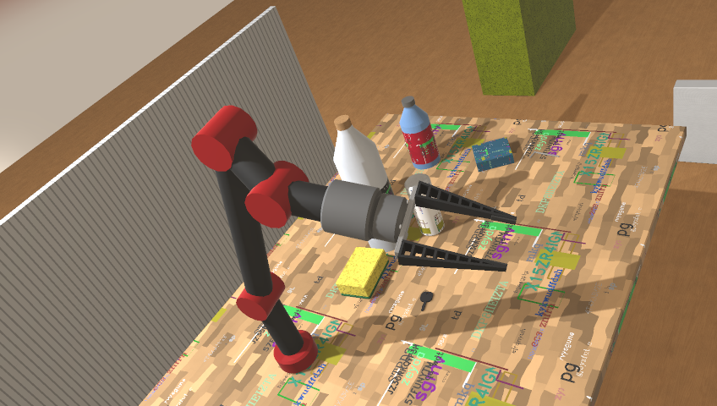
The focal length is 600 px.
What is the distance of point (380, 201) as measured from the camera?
2.362 ft

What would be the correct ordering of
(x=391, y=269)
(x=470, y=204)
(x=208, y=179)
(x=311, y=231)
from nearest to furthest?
(x=470, y=204), (x=391, y=269), (x=311, y=231), (x=208, y=179)

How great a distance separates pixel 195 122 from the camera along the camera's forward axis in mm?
1517

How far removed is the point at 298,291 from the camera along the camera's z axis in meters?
1.271

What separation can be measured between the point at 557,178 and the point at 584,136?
154 mm

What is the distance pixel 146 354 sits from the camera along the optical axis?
1483mm

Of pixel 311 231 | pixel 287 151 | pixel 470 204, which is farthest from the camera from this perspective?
pixel 287 151

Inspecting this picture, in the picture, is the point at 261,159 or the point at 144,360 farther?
the point at 144,360

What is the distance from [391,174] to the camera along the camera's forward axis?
1.487m

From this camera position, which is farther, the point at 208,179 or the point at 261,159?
the point at 208,179

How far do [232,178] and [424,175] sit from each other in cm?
50.9

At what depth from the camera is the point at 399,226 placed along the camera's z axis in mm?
711

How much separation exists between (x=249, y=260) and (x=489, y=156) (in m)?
0.674

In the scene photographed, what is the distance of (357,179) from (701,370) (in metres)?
1.350

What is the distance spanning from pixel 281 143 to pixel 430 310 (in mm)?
840

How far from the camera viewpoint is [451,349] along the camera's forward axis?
40.70 inches

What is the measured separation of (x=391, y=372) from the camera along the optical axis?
3.403ft

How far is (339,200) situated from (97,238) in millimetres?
840

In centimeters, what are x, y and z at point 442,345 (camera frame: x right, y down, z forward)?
(14.6, 24.8, 104.6)

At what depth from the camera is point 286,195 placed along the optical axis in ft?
2.437

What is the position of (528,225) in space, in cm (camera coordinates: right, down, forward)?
(34.1, 4.5, 120.2)

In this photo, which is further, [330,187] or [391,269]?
[391,269]

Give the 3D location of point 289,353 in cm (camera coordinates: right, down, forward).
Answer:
(-12.5, 27.4, 109.0)
